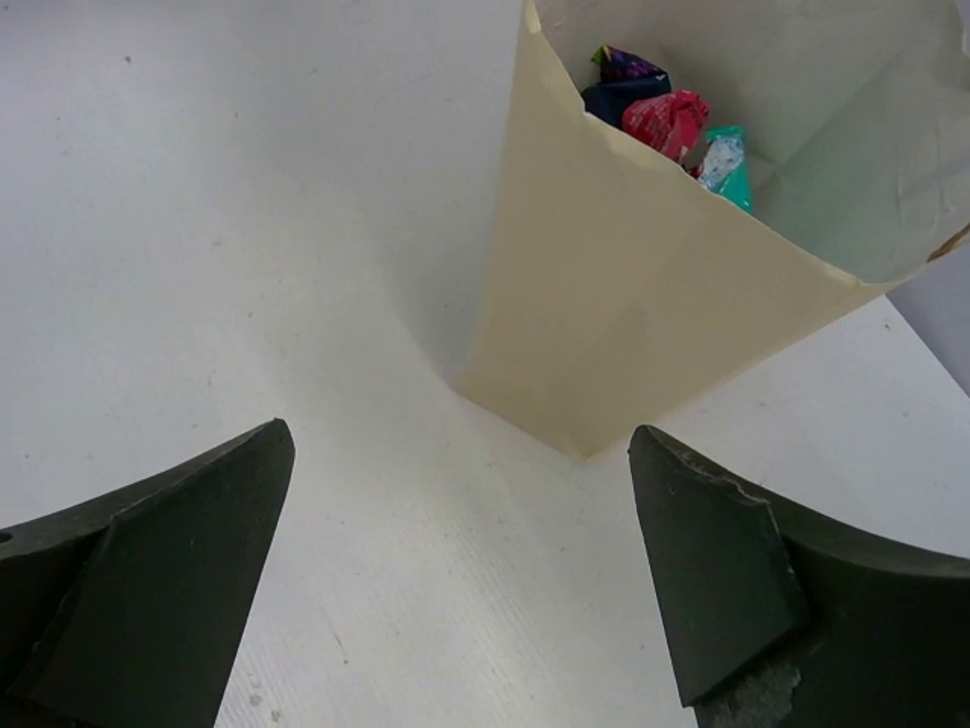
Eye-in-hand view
In the left-right direction, the paper bag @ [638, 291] is displaced from the claw by seven centimetres to the right.
The approach depth from the fingertips to the paper bag is about eleven centimetres.
The straight-line distance between the gripper tips and the red packet is twenty-two centimetres.
